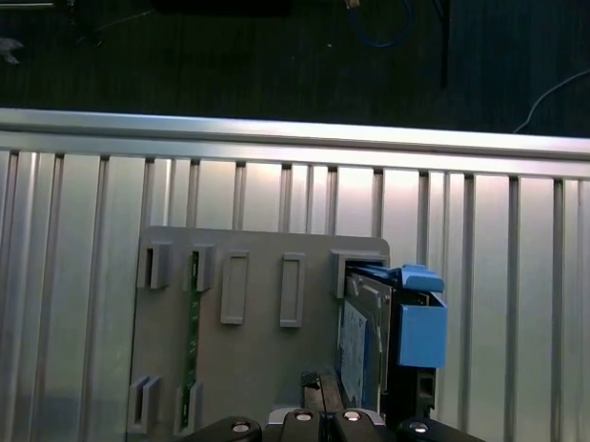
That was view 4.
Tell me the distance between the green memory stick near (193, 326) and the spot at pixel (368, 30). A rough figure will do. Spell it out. One hundred nineteen centimetres
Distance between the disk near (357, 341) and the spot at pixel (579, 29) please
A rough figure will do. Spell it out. One hundred forty-nine centimetres
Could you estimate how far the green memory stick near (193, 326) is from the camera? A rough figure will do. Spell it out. Twenty-nine centimetres
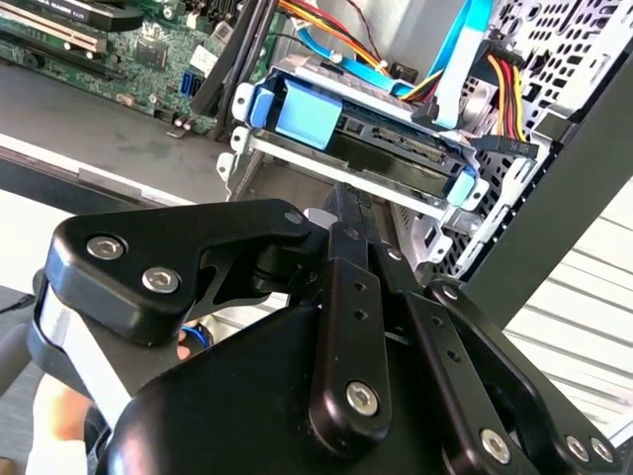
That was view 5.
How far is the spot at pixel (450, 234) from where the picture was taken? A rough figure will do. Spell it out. Twenty-three centimetres
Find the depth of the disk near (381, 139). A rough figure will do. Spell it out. Nineteen centimetres
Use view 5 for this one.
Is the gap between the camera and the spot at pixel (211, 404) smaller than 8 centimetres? Yes
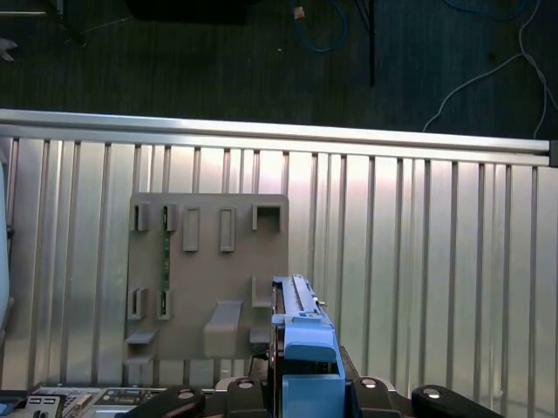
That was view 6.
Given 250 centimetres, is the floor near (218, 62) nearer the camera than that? Yes
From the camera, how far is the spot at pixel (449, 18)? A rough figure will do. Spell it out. One hundred thirty-seven centimetres
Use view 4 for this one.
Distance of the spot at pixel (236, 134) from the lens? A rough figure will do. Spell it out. Thirty-three centimetres
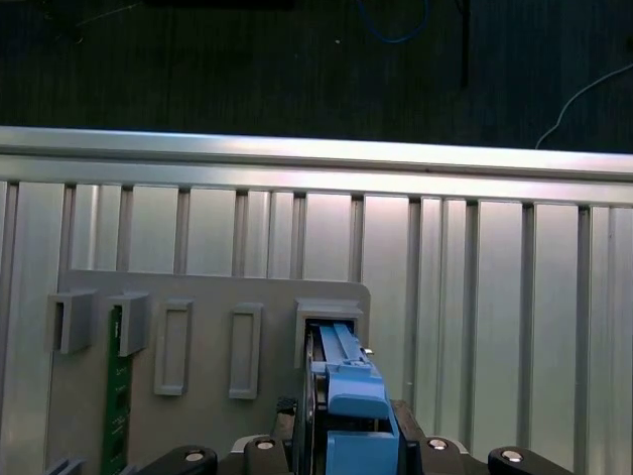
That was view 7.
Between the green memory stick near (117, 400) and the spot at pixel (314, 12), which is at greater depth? The spot at pixel (314, 12)
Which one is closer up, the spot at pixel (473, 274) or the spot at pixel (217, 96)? The spot at pixel (473, 274)
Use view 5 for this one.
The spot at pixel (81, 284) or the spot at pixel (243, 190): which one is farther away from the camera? The spot at pixel (243, 190)
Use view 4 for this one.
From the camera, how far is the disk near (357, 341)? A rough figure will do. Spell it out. Twenty-two centimetres
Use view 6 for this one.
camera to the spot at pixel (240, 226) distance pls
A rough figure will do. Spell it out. Forty-five centimetres
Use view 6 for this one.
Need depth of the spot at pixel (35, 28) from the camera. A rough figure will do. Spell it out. One hundred twenty-seven centimetres
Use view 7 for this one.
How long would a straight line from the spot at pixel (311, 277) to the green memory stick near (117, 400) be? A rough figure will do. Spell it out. Fourteen centimetres
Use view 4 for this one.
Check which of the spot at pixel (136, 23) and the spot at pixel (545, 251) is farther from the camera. The spot at pixel (136, 23)
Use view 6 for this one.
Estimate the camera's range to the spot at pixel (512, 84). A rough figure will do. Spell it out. One hundred thirty-eight centimetres
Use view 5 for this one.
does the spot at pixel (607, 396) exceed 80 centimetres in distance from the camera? No
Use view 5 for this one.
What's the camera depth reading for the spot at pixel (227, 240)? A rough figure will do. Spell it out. Nine centimetres
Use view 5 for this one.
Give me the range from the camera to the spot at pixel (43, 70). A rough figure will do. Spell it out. Thirty-two centimetres
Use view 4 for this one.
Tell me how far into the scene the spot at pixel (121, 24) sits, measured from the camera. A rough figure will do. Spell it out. One hundred twenty-two centimetres
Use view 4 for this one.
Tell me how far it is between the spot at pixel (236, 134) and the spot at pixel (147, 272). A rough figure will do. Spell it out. Fourteen centimetres
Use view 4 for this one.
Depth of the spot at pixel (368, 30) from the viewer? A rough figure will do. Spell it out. One hundred twenty-one centimetres
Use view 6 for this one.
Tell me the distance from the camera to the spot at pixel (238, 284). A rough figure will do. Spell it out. Forty-five centimetres
